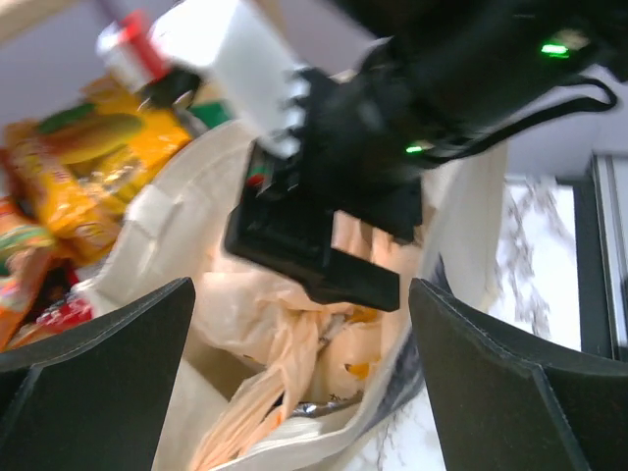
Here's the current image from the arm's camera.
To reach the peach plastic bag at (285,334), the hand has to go left.
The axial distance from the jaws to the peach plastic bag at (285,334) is 2.9 inches.
